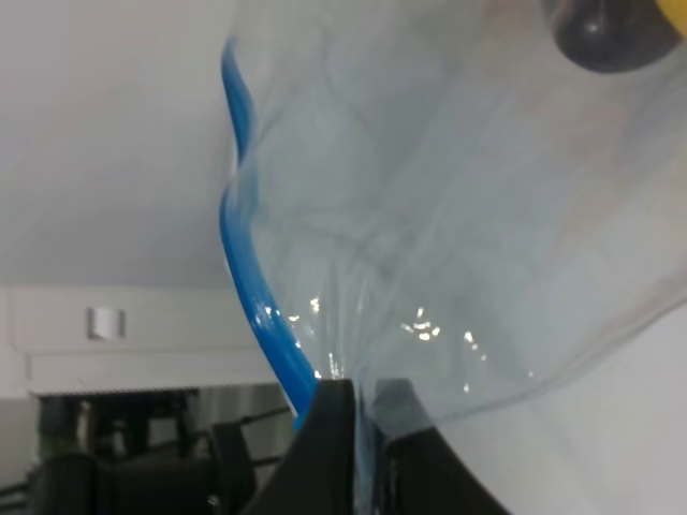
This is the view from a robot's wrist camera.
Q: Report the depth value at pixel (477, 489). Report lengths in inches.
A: 3.3 inches
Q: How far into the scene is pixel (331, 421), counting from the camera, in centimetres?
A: 9.6 centimetres
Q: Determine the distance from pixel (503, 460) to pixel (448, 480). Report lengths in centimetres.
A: 18.8 centimetres
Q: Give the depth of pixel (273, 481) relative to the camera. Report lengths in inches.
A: 3.3 inches
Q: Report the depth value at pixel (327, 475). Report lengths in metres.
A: 0.084 metres
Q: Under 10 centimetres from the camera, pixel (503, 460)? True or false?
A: false
